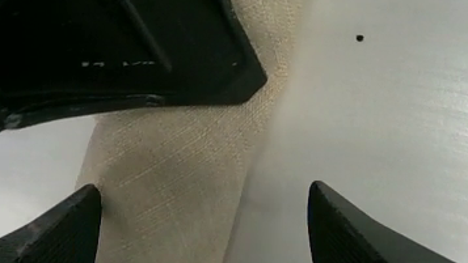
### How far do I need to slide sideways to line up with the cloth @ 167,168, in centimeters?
left by 1.0

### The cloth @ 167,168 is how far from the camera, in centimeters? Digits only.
15.2

